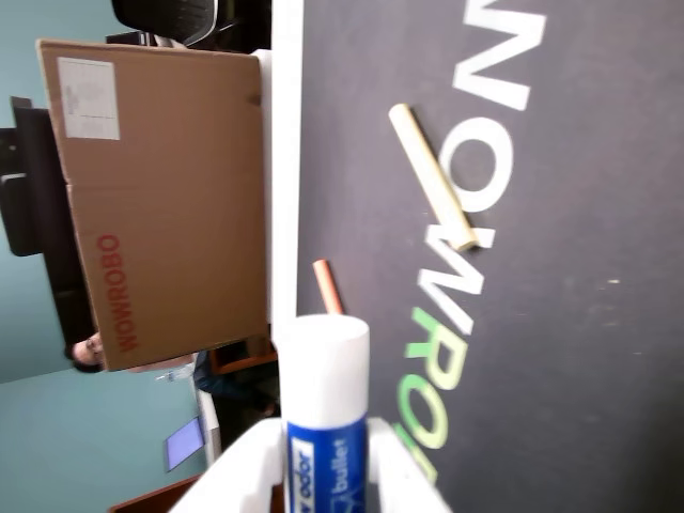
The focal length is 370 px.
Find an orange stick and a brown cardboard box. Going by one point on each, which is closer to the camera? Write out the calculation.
Orange stick: pixel (328, 293), depth ≈ 28.8 cm
Brown cardboard box: pixel (157, 125), depth ≈ 43.1 cm
Compare the depths: 28.8 < 43.1
Closer: orange stick
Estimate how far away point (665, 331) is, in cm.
10.3
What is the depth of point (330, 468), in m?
0.10
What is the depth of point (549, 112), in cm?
12.5
